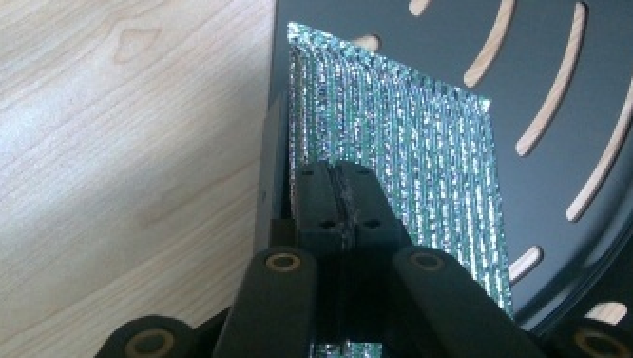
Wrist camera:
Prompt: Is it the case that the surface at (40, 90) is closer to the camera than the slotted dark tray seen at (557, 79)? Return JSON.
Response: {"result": true}

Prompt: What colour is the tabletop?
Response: The tabletop is a light beige wood colour.

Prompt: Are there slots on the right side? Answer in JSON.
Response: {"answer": "yes"}

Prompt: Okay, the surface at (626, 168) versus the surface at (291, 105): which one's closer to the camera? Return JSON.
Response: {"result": "surface at (291, 105)"}

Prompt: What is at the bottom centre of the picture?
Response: It is a robot gripper with its two fingers close together.

